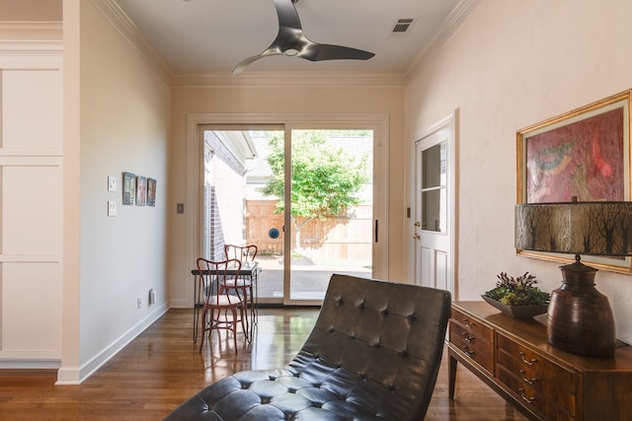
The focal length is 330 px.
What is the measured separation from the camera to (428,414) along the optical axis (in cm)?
201

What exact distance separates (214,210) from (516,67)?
370 centimetres

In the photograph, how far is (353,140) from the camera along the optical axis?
14.2 feet

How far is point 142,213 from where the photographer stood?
3.40 m

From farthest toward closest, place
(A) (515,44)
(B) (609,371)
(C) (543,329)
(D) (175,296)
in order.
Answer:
(D) (175,296)
(A) (515,44)
(C) (543,329)
(B) (609,371)

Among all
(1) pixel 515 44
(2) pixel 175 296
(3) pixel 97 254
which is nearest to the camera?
(1) pixel 515 44

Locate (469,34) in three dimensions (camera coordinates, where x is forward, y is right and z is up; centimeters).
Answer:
(271, 127, 146)

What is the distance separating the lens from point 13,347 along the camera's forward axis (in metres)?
2.52

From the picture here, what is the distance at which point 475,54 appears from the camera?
8.60 feet

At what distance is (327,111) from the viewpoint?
423 cm

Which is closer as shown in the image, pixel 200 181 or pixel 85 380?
pixel 85 380

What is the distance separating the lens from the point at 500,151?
2.31 m

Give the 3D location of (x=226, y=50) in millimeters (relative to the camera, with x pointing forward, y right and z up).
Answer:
(3611, -985, 1763)

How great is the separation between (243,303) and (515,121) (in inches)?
110

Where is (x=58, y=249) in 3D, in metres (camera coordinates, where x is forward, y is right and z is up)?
(2.49, -1.96, -0.30)

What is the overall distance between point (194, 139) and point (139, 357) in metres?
2.64

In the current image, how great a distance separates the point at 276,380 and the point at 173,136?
11.9 feet

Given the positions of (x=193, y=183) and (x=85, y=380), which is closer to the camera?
(x=85, y=380)

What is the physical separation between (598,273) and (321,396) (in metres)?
1.42

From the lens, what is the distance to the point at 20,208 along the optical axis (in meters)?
2.49

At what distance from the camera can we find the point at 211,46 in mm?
3525

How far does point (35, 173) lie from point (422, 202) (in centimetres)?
360

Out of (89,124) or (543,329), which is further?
(89,124)
